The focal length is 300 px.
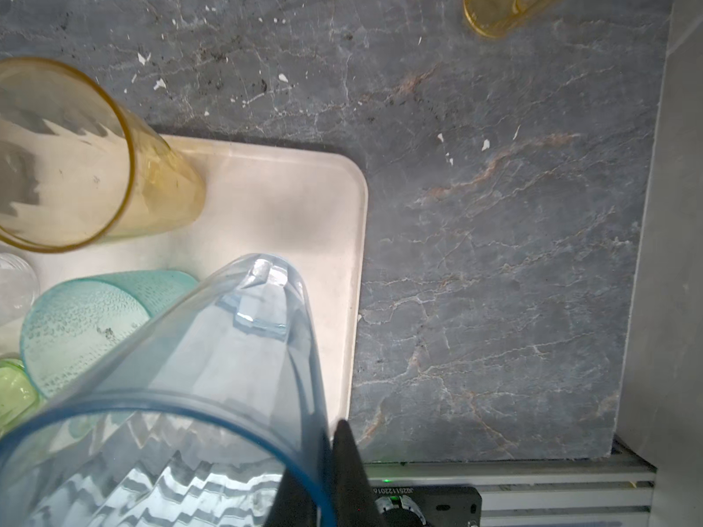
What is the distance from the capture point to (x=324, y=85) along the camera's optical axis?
278mm

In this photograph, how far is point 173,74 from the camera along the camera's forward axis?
25.5 cm

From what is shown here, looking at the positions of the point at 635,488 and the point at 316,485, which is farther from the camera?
the point at 635,488

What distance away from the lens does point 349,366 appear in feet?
0.99

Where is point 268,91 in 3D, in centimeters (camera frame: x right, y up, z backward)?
(-7.9, 15.0, -27.0)

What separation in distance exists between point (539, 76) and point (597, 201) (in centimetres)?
13.6

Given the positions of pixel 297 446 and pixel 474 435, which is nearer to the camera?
pixel 297 446

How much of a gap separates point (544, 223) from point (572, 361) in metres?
0.15

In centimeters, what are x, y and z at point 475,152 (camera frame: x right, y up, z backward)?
(12.2, 10.4, -30.9)

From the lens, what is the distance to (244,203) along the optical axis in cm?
27.3

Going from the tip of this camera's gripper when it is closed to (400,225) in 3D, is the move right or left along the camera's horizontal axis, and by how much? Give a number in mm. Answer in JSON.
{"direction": "right", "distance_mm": 57}

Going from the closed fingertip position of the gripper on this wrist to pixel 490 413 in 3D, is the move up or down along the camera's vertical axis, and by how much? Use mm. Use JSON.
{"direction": "down", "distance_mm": 105}

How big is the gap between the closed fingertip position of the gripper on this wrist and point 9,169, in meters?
0.20

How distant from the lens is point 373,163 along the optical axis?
0.961ft

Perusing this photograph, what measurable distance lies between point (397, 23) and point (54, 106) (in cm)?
27.8

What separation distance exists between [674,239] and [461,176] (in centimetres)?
27.4

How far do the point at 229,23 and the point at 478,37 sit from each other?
0.23 metres

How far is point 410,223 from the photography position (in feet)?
1.00

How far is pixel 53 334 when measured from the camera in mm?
168

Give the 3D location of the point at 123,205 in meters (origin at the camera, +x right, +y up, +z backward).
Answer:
(-0.110, 0.026, -0.133)

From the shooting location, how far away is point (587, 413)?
360 millimetres

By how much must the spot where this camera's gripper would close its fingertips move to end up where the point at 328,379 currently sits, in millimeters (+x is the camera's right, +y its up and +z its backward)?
(-16, -61, -208)

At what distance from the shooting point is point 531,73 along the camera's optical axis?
1.019ft

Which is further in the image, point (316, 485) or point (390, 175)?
point (390, 175)

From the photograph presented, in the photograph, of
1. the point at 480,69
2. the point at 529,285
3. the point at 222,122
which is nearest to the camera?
the point at 222,122

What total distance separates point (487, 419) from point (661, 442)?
0.711 ft

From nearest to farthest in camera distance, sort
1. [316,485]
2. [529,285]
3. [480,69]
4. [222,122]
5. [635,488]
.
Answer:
[316,485], [222,122], [480,69], [529,285], [635,488]
